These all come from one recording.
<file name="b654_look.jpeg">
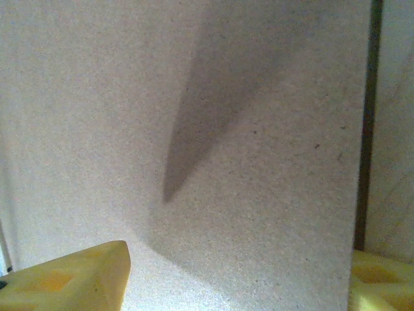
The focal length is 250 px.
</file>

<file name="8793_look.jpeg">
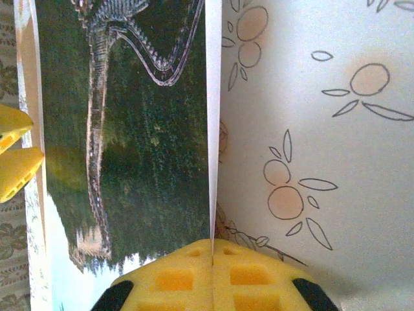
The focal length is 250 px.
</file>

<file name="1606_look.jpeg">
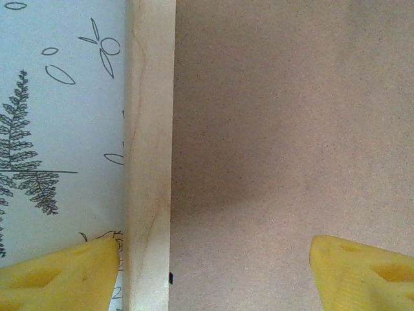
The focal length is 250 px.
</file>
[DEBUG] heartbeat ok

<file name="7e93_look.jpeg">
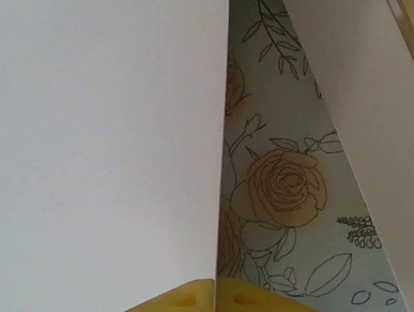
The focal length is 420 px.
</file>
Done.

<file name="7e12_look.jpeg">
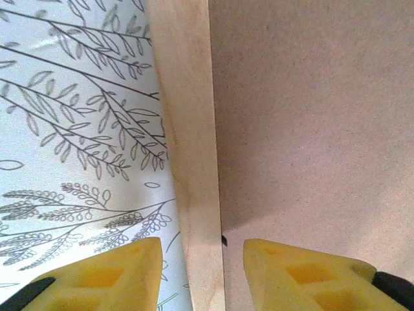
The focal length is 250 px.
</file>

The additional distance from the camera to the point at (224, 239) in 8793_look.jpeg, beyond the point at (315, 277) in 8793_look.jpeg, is 0.025 meters.
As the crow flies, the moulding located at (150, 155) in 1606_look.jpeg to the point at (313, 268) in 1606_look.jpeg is 0.073 meters.
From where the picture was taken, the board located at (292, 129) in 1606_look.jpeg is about 0.138 meters away.
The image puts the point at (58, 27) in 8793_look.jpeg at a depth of 0.218 meters.
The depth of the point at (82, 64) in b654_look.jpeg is 0.125 meters.
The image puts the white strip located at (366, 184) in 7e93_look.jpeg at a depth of 0.123 meters.
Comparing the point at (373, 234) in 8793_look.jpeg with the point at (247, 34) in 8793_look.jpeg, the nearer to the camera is the point at (373, 234) in 8793_look.jpeg.
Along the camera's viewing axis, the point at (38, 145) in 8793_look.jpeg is 0.298 meters out.
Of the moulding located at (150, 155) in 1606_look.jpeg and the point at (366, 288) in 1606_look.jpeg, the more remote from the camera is the moulding located at (150, 155) in 1606_look.jpeg.
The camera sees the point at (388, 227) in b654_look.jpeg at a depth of 0.070 meters.
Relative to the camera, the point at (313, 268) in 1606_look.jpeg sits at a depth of 0.091 meters.
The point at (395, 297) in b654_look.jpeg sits 0.057 meters from the camera.
